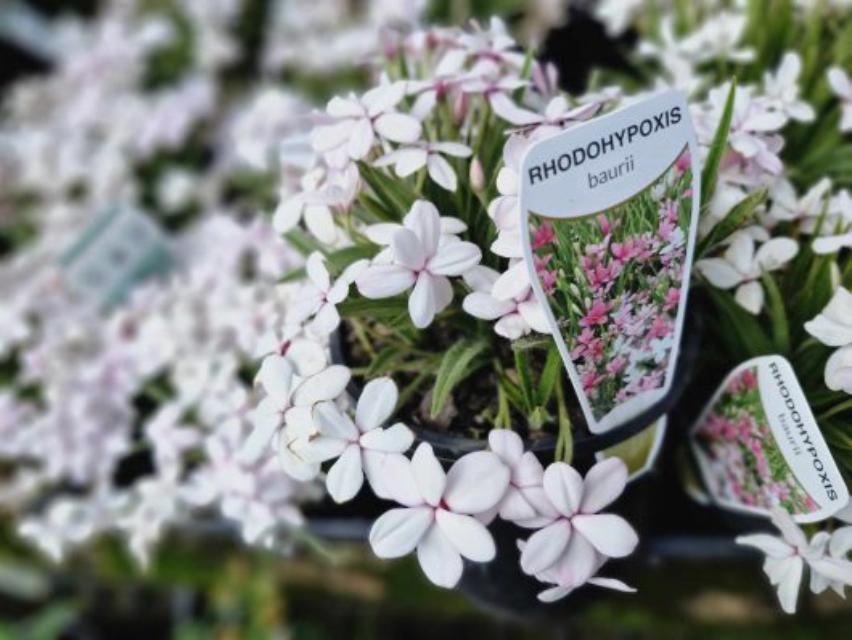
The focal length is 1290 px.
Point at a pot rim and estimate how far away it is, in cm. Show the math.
Position in the image: (547, 443)
Edge pixels: (354, 397), (685, 388)
Size in pixels = sqrt((685 - 354)^2 + (397 - 388)^2) = 331 px
Physical size ≈ 9.1 cm
Depth = focal length * physical size / size in pixels = 1290 * 9.1 / 331 = 35.5 cm
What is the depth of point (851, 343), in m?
0.345
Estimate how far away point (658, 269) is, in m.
0.337
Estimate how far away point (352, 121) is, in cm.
36.1
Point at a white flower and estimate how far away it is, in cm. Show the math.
Position in the image: (439, 512)
Edge pixels: (399, 557), (489, 452)
Size in pixels = sqrt((489 - 399)^2 + (557 - 452)^2) = 138 px
Physical size ≈ 3.4 cm
Depth = focal length * physical size / size in pixels = 1290 * 3.4 / 138 = 31.8 cm
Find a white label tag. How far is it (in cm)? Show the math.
Position in the image: (614, 250)
Edge pixels: (608, 430), (618, 111)
Size in pixels = sqrt((618 - 608)^2 + (430 - 111)^2) = 319 px
Physical size ≈ 8.0 cm
Depth = focal length * physical size / size in pixels = 1290 * 8.0 / 319 = 32.4 cm
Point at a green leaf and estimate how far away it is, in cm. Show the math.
Position in the image: (717, 148)
Edge pixels: (703, 206), (735, 77)
Size in pixels = sqrt((735 - 703)^2 + (206 - 77)^2) = 133 px
Physical size ≈ 3.6 cm
Depth = focal length * physical size / size in pixels = 1290 * 3.6 / 133 = 34.9 cm
